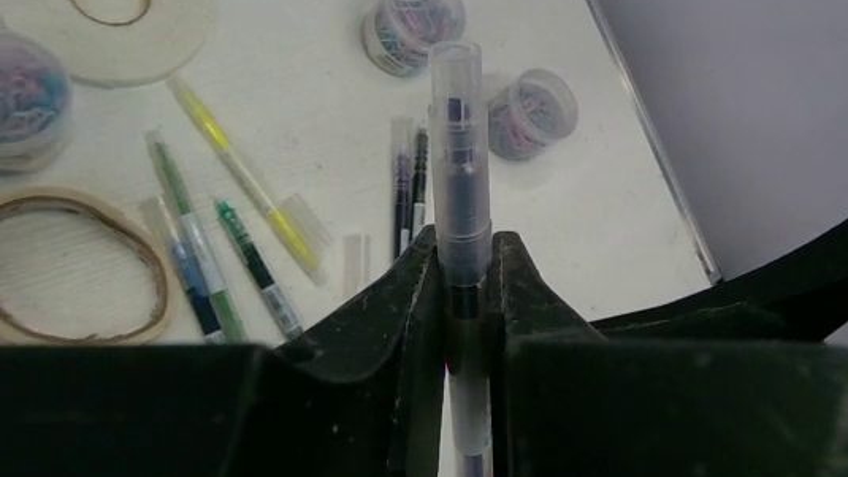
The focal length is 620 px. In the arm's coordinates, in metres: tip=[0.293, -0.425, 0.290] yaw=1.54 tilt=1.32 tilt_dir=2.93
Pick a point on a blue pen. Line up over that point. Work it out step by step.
Blue pen: at (160, 219)
Where the gripper would land: (220, 341)
Offset right in the picture ≈ -0.043 m
Offset up in the picture ≈ 0.065 m
Picture right, in the arm's axes = (cos(yaw), sin(yaw)) = (cos(1.54), sin(1.54)) = (0.031, 1.000)
Picture up, in the arm's axes = (-sin(yaw), cos(yaw)) = (-1.000, 0.031)
Move = offset right × picture right + offset up × picture up = -0.043 × (0.031, 1.000) + 0.065 × (-1.000, 0.031) = (-0.066, -0.041) m
Target = tip + move = (0.293, -0.425) + (-0.066, -0.041) = (0.227, -0.466) m
Distance to move = √((-0.066)² + (-0.041)²) = 0.078 m
Lined up before moving (within 0.02 m)? 0.078 ≥ 0.02, so no
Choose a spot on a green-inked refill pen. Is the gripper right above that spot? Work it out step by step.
Green-inked refill pen: at (164, 160)
Where the gripper would land: (220, 341)
Offset right in the picture ≈ -0.047 m
Offset up in the picture ≈ 0.099 m
Picture right, in the arm's axes = (cos(yaw), sin(yaw)) = (cos(1.54), sin(1.54)) = (0.031, 1.000)
Picture up, in the arm's axes = (-sin(yaw), cos(yaw)) = (-1.000, 0.031)
Move = offset right × picture right + offset up × picture up = -0.047 × (0.031, 1.000) + 0.099 × (-1.000, 0.031) = (-0.100, -0.044) m
Target = tip + move = (0.293, -0.425) + (-0.100, -0.044) = (0.193, -0.469) m
Distance to move = √((-0.100)² + (-0.044)²) = 0.109 m
Lined up (within 0.02 m)? 0.109 ≥ 0.02, so no
